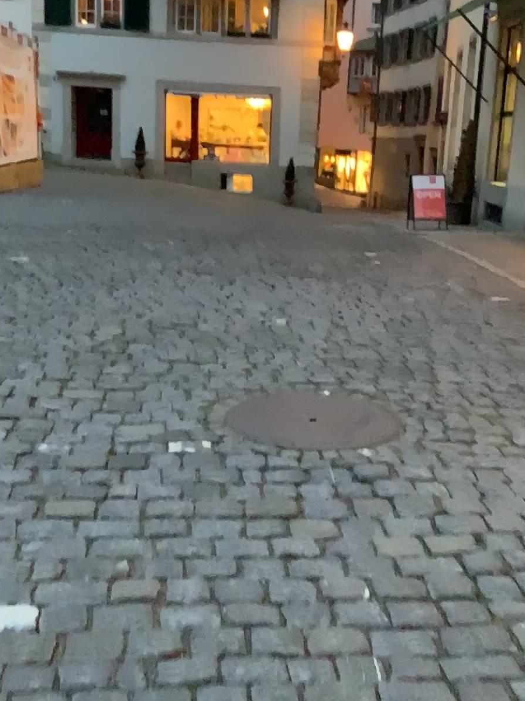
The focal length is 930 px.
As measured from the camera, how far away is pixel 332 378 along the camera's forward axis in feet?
15.3

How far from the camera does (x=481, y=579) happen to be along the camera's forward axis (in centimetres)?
276

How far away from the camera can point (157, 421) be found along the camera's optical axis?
12.9ft

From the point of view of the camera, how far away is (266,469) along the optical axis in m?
3.51

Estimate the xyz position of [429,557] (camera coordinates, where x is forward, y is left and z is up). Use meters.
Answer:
(2.89, -0.52, -0.64)

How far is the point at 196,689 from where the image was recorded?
2.21 metres

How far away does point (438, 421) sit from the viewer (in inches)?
162

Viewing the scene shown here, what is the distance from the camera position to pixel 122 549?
2.86 meters

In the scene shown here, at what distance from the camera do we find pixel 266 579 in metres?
2.73

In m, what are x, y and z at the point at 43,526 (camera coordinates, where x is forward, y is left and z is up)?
(2.97, 0.68, -0.55)

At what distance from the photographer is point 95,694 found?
217 cm
